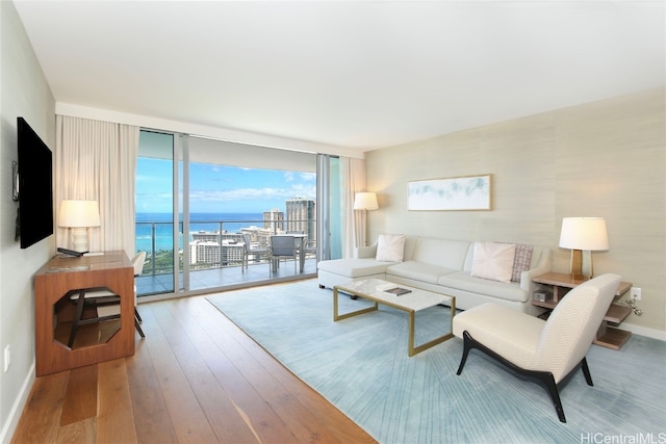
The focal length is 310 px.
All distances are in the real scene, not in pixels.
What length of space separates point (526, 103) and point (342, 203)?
3.35 m

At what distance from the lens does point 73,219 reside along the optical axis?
317cm

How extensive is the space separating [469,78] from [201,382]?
330cm

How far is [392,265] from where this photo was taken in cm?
461

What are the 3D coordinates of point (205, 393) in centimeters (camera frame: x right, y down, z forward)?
(-86, 115, 208)

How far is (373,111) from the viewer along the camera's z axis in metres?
3.71

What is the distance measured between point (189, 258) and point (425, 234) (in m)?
3.65

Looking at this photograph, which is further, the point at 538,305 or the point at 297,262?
the point at 297,262

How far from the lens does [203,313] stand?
12.2ft

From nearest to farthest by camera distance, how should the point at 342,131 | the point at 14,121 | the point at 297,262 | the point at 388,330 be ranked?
the point at 14,121, the point at 388,330, the point at 342,131, the point at 297,262

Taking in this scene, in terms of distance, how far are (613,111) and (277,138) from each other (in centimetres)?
423

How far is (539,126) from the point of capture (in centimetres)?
374

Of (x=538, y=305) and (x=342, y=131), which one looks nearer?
(x=538, y=305)

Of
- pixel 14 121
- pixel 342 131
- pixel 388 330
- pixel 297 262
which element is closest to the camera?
pixel 14 121

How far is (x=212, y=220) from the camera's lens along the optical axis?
20.5 ft

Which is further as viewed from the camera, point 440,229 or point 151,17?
point 440,229

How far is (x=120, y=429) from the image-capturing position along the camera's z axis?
1731mm

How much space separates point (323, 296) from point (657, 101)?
4.16 m

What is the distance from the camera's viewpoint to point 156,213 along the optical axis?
14.5 ft

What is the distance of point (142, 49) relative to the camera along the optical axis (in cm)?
230

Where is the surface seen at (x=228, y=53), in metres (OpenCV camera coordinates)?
(-0.79, -1.28, 2.35)

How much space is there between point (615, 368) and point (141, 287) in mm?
5309

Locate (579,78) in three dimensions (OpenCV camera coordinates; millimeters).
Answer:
(2194, -1280, 2762)
